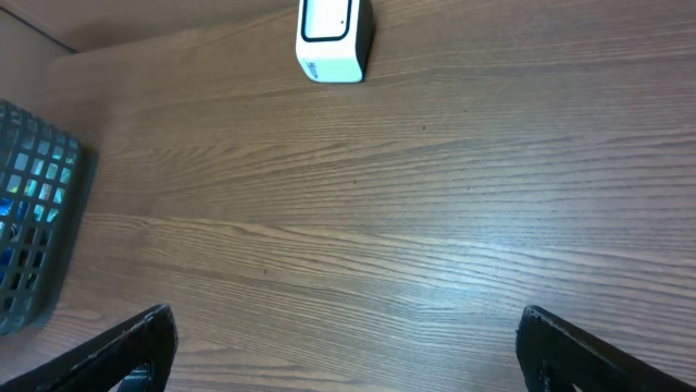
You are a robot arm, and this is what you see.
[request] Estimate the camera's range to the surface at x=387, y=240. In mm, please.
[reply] The surface at x=387, y=240 sits about 419 mm away.
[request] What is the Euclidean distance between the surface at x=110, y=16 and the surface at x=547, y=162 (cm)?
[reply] roughly 85.8 cm
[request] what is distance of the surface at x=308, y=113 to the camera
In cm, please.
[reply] Its depth is about 51.7 cm.
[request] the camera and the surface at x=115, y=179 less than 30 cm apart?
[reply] no
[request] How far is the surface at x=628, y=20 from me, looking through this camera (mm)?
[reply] Estimated at 387 mm.
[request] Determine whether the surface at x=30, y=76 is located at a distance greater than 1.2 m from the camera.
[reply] no
